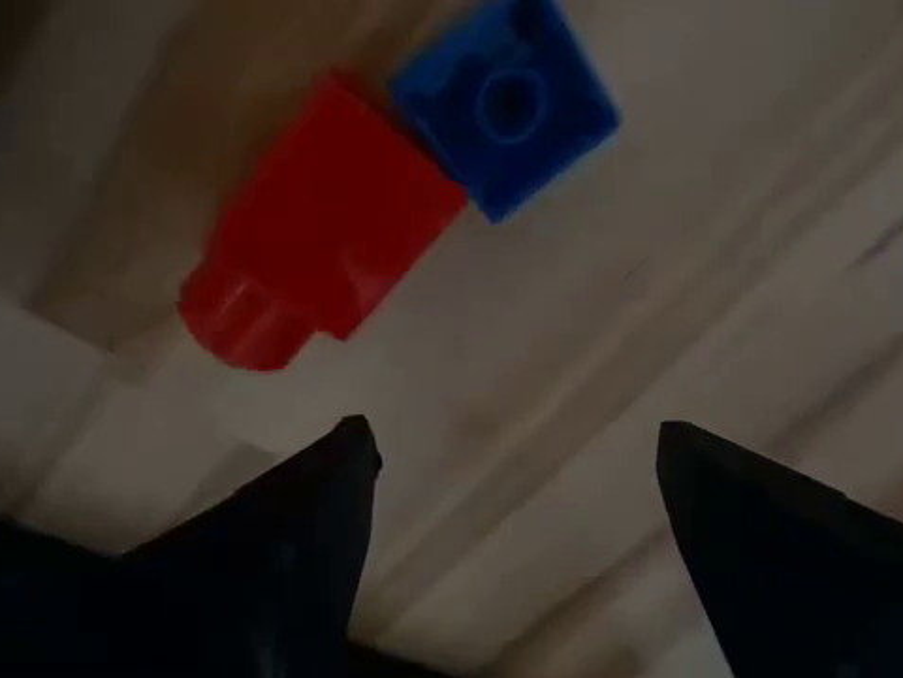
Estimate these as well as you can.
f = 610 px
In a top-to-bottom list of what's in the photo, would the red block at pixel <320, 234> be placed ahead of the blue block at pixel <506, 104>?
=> no
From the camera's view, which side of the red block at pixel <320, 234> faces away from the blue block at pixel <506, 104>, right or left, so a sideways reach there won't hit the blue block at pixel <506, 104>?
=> left
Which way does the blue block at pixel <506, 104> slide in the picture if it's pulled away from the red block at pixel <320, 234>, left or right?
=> right
